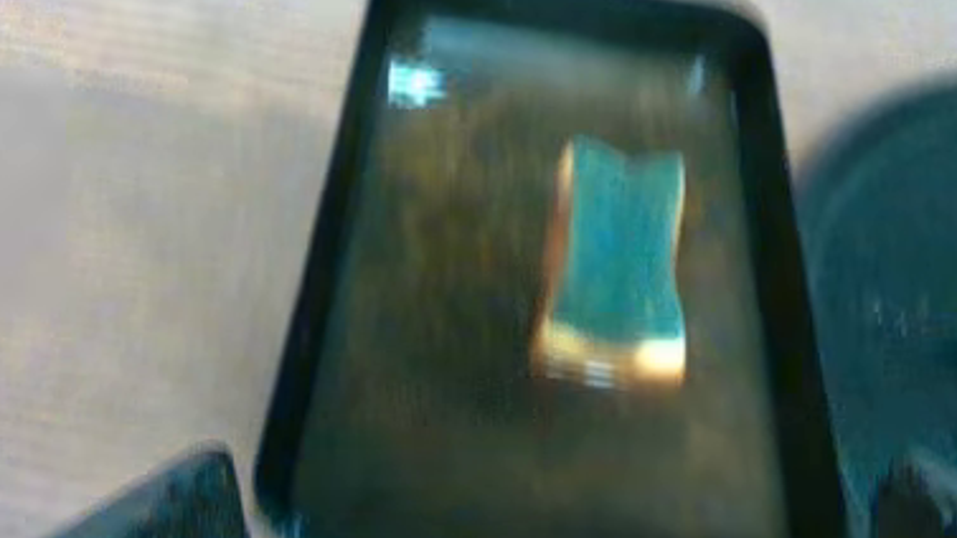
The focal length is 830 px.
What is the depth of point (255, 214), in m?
0.334
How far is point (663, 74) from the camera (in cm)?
41.8
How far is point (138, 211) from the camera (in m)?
0.326
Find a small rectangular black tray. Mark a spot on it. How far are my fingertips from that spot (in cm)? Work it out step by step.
Where the fingertips would meet: pixel (550, 493), depth ≈ 9.5 cm
Small rectangular black tray: pixel (437, 455), depth ≈ 28.8 cm
Ahead = object depth - fingertip depth = 28.8 - 9.5 = 19.3 cm
Right of the fingertips ≈ -4.2 cm
Down from the fingertips ≈ 5.5 cm
Distance = sqrt(ahead^2 + right^2 + down^2) = sqrt(19.3^2 + (-4.2)^2 + 5.5^2) = 20.5 cm
